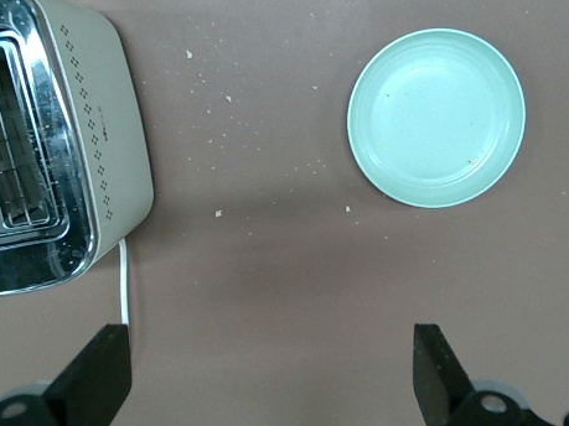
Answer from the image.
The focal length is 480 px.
For the TCP to aim directly at the blue plate at (436, 115), the required in-plane correction is 16.1 cm to the right and 7.0 cm up.
Counting only the direction the gripper points, the toaster at (31, 63) is ahead of the jaw tips by 20.5 cm.
The remaining forward travel before the fingers are even with the blue plate at (436, 115) is 39.2 cm.
The TCP must translate sideways to align with the toaster at (31, 63), by 19.5 cm to the left.
Viewed through the wrist-mounted camera, the toaster at (31, 63) is displaced vertically from the gripper's boresight by 11.2 cm up.
